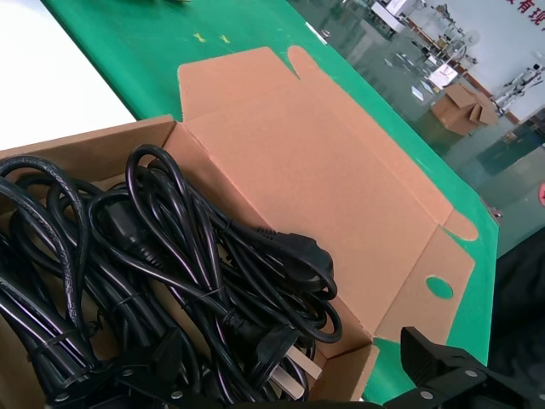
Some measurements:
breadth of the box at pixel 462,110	0.49 m
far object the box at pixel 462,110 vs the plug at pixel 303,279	the box
